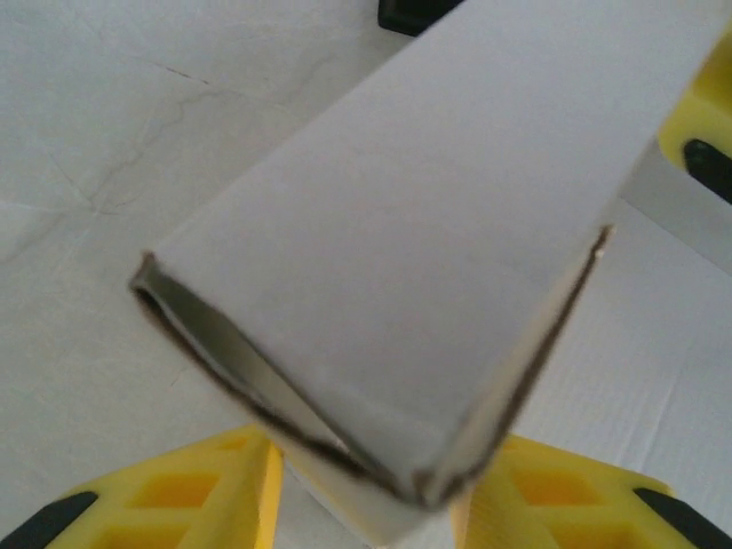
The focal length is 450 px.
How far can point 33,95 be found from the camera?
16.3 centimetres

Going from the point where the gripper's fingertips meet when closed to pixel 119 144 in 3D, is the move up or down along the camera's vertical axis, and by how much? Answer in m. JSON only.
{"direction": "up", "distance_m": 0.084}

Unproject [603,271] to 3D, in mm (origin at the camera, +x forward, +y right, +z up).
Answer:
(203, 111, 2)

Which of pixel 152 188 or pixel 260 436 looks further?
pixel 152 188

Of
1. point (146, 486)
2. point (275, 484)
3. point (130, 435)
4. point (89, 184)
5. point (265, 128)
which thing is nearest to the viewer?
point (146, 486)

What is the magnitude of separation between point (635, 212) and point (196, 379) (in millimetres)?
215

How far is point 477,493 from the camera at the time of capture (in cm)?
7.0

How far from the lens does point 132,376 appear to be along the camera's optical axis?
0.140 m

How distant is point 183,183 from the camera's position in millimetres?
166

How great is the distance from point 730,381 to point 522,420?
0.110m

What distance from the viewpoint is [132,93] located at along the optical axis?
17.4cm

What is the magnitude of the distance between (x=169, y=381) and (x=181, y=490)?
0.253ft

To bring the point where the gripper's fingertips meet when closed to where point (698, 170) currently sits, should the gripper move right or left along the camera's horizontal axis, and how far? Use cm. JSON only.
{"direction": "right", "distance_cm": 5.6}

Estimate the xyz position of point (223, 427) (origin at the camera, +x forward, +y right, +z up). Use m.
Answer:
(0.141, -0.043, -0.048)

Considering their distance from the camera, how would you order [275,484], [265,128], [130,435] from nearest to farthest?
[275,484] < [130,435] < [265,128]

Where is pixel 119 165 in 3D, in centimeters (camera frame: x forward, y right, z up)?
(16.2, -8.7, 4.0)

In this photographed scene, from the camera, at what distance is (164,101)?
0.578 feet

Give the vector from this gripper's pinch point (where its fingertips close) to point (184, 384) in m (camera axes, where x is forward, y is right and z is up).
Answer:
(0.050, -0.057, 0.000)

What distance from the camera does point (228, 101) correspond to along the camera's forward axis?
18.4 centimetres

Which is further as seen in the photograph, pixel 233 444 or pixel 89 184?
pixel 89 184

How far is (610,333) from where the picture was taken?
0.629 ft

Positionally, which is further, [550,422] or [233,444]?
[550,422]

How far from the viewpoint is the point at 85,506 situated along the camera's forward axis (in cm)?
6.0

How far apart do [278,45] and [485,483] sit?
0.198m

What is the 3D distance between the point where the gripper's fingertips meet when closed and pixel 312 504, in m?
0.062

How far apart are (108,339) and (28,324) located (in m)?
0.024

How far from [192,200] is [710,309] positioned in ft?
0.779
